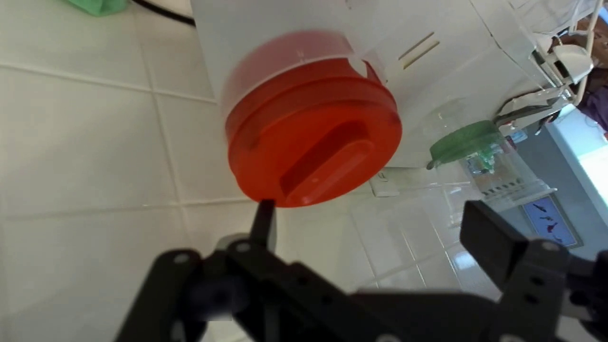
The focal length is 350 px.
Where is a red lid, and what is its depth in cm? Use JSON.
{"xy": [313, 126], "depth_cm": 19.4}
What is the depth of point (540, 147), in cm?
374.6
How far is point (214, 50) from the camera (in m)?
0.253
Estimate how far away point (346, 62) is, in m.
0.198
